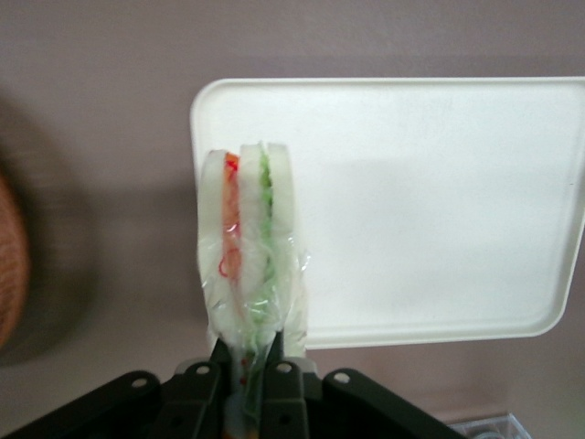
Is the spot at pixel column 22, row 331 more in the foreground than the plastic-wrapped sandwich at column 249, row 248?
No
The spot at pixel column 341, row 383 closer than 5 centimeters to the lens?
No
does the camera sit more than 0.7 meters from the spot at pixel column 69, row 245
No
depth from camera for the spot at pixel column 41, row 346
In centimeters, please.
Approximately 36.8 centimeters
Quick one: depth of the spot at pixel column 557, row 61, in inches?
Approximately 12.5 inches
